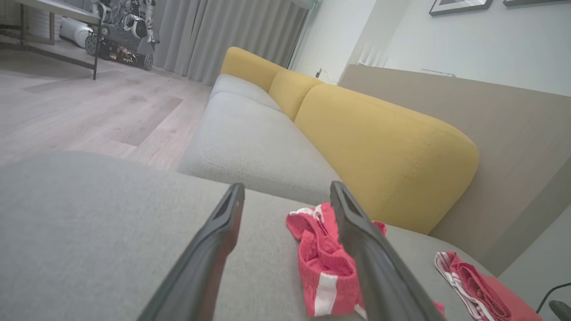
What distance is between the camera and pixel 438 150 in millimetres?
644

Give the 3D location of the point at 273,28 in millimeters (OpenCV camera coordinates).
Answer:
(-183, -2147, 3255)

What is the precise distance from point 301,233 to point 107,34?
3242 millimetres

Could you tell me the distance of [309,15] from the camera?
3.121 metres

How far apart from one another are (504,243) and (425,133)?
1.469ft

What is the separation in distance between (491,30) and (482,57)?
152 mm

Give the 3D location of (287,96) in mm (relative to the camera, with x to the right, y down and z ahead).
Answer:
(19, -653, 1920)

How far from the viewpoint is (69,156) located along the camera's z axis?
0.344m

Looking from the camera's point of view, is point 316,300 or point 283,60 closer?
point 316,300

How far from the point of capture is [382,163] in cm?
74.4

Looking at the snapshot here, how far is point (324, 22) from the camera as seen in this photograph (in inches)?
98.74

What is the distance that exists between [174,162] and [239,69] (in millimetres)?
1943

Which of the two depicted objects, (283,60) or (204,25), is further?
(283,60)

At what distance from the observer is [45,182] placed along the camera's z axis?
272 mm

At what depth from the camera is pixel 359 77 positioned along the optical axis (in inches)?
63.07

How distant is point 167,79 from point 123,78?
73.5 centimetres

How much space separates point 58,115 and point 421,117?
5.404 ft

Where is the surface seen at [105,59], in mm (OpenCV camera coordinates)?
(-2008, -1236, 2349)

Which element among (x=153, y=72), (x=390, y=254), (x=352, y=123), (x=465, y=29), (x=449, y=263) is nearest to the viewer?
(x=390, y=254)

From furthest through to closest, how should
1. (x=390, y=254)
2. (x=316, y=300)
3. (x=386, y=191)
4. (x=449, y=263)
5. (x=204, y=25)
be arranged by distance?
(x=204, y=25), (x=386, y=191), (x=449, y=263), (x=316, y=300), (x=390, y=254)

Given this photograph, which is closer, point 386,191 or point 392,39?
point 386,191

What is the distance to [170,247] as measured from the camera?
0.252 metres

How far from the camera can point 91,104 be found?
1285 millimetres
